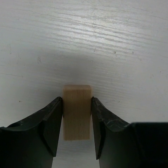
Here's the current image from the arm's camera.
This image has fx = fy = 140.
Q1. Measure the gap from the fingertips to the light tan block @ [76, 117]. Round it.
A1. The light tan block @ [76, 117] is 0.02 m away.

